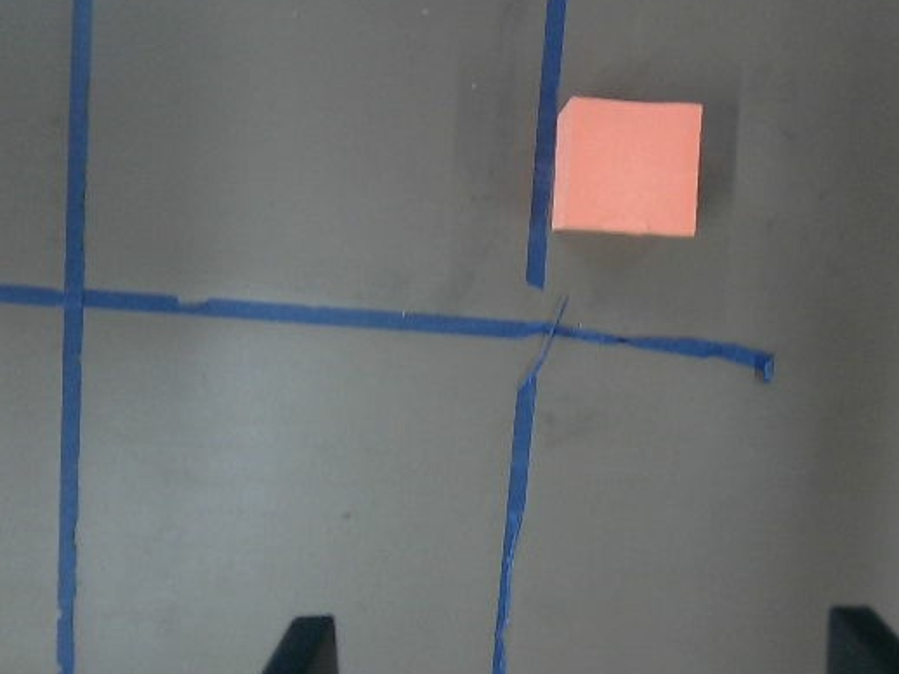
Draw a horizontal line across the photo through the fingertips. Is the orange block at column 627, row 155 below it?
no
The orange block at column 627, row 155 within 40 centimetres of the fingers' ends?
yes
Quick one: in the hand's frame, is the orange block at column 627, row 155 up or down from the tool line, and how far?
12.0 centimetres up
